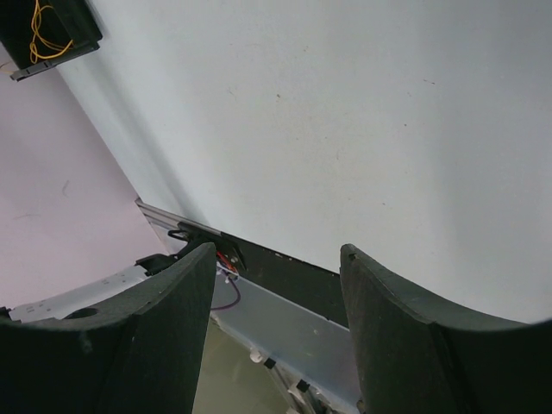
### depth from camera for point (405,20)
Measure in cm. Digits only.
21.3

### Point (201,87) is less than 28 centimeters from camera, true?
no

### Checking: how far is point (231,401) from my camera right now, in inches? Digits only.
101.8

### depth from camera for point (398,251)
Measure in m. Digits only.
0.348

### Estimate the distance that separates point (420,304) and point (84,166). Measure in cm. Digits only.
85.7

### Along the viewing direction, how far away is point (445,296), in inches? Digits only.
13.5

